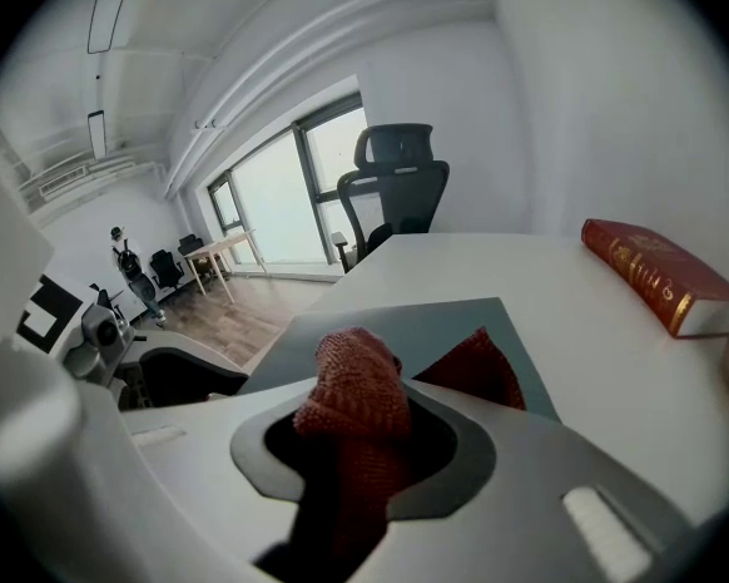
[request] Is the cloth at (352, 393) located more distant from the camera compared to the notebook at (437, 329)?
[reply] no
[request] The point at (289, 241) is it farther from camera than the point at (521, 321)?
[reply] yes
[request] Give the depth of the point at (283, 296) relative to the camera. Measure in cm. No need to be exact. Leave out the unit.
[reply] 212
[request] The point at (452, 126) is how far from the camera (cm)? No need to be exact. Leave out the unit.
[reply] 91
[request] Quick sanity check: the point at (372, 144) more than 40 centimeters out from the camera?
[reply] yes
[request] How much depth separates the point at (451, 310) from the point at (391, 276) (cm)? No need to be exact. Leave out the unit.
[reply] 12
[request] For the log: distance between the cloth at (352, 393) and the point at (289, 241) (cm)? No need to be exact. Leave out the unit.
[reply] 291
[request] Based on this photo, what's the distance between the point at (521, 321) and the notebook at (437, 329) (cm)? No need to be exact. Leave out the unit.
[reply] 9
